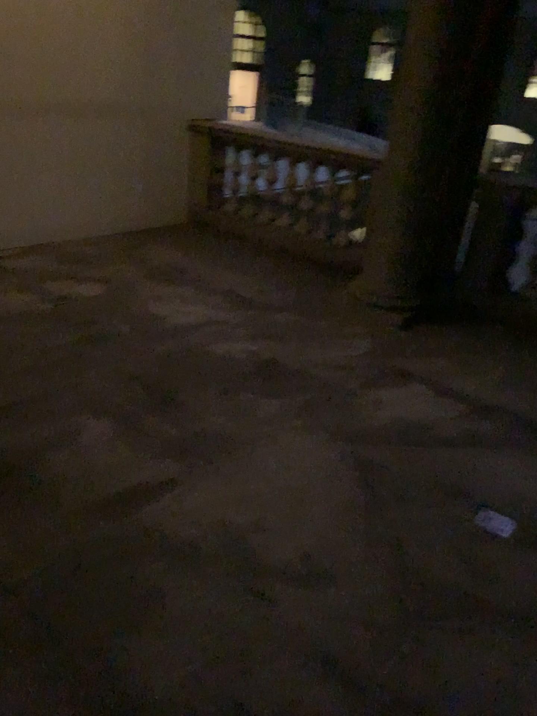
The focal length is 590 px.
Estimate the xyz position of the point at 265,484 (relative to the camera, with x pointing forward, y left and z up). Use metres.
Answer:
(2.40, 0.01, -0.54)

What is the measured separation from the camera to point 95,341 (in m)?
3.40

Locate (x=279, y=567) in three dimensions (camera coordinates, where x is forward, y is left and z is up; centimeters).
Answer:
(199, -4, -73)

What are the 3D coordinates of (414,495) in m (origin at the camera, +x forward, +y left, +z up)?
(2.44, -0.60, -0.60)

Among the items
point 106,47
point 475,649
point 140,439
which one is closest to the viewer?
point 475,649

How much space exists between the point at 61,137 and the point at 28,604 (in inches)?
157

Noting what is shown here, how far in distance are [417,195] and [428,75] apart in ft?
2.37

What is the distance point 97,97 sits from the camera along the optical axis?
193 inches

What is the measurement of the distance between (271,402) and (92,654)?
1564mm

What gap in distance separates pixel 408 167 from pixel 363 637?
304 cm

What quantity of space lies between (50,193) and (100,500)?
3.40m

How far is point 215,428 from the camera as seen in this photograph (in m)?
2.73

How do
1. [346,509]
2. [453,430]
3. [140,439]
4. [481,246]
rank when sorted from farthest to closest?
[481,246]
[453,430]
[140,439]
[346,509]

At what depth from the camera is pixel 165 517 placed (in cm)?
216

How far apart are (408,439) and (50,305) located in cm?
237

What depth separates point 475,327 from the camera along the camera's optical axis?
427 cm

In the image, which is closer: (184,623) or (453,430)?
(184,623)

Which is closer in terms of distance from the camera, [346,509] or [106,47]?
[346,509]

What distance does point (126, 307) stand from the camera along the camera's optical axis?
3.90 meters

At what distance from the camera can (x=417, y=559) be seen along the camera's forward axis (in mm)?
2100

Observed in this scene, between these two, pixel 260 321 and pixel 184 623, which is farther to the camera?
pixel 260 321

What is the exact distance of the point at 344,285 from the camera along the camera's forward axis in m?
4.75

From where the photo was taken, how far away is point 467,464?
269 cm
